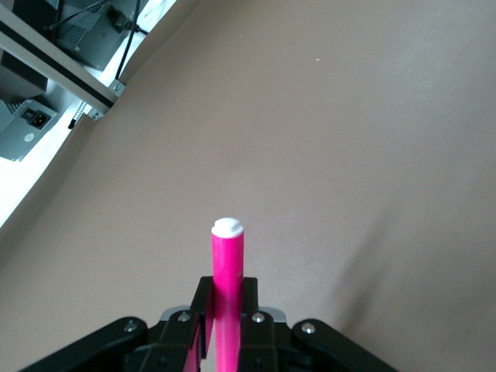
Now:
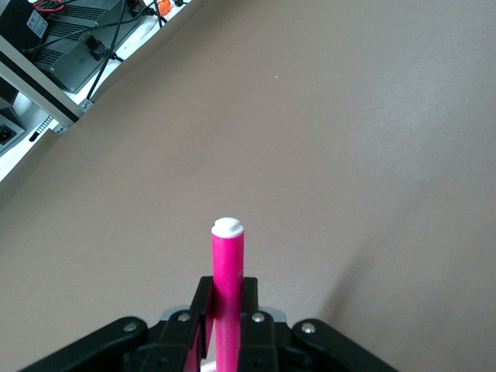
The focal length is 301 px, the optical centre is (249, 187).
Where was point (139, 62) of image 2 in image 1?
[164, 37]
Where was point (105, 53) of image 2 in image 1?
[128, 25]
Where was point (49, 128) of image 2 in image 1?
[83, 113]
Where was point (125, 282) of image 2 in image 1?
[187, 273]
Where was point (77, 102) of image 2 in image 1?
[107, 84]
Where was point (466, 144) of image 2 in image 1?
out of view
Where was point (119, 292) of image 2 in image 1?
[183, 282]
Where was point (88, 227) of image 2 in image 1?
[143, 219]
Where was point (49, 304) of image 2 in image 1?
[120, 290]
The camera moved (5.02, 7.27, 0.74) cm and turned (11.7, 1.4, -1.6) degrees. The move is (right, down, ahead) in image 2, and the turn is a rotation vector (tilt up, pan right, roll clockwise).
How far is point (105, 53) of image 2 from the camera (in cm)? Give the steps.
Same point in image 1: (128, 25)
Lens distortion: small
Without the rotation = (128, 25) rotated by (-11.7, -1.4, 1.6) degrees = (133, 93)
Shift in y = 93 − 53 = 40 px
Pixels from centre = 93 − 187 = -94 px
Depth = (focal length × move down − pixels from centre × move ahead) / shift = (301 × 7.27 − (-94) × 0.74) / 40 = (2188.27 − (-69.56)) / 40 = 2257.83 / 40 = 56.4 cm
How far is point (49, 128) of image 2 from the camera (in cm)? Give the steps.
Same point in image 1: (83, 113)
Lens distortion: small
Without the rotation = (83, 113) rotated by (-11.7, -1.4, 1.6) degrees = (80, 171)
Shift in y = 171 − 128 = 43 px
Pixels from centre = 171 − 187 = -16 px
Depth = (focal length × move down − pixels from centre × move ahead) / shift = (301 × 7.27 − (-16) × 0.74) / 43 = (2188.27 − (-11.84)) / 43 = 2200.11 / 43 = 51.2 cm
